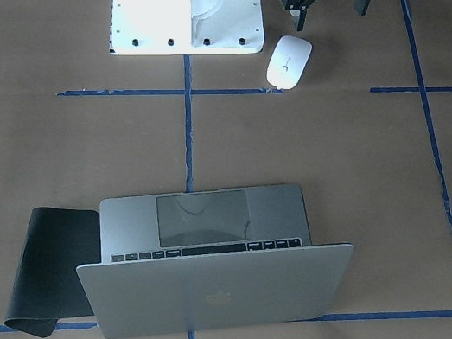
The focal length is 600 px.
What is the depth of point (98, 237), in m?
0.882
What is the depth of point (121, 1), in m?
1.056
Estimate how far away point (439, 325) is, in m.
0.847
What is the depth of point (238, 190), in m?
0.917
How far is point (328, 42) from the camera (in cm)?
106.2
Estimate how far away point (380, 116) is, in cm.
99.9
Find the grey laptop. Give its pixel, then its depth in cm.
(171, 265), 65.1 cm
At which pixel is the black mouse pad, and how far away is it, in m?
(47, 288), 0.838 m
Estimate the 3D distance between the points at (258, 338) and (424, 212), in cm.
33.0
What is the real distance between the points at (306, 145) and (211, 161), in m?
0.157
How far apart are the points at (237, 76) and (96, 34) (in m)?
0.258
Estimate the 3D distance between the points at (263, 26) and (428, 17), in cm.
30.7
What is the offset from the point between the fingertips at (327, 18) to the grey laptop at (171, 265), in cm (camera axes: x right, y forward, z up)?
-19.3, -14.1, -32.4
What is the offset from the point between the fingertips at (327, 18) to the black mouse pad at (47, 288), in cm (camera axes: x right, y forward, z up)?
-38.6, 4.6, -36.1
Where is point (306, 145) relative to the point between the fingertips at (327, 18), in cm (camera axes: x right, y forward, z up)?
-0.7, 17.5, -13.8
